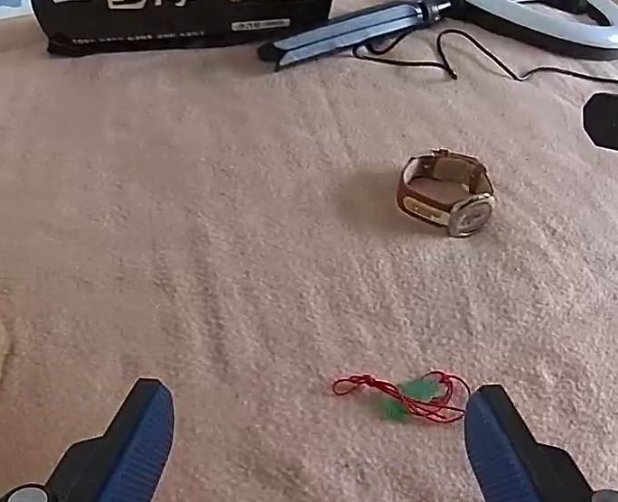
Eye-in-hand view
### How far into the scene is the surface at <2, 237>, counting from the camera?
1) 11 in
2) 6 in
1)

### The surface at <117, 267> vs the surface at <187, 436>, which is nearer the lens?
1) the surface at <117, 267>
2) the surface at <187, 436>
2)

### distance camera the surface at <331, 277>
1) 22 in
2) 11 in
2)

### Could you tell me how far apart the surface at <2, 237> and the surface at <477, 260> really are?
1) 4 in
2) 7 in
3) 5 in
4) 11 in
4)

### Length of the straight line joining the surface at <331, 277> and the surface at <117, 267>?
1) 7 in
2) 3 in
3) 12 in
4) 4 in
4)

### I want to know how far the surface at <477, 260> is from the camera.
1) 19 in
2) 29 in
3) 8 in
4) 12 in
4)

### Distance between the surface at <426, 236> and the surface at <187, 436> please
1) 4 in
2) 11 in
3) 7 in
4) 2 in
3)

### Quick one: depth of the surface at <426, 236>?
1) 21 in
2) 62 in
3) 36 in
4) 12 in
4)

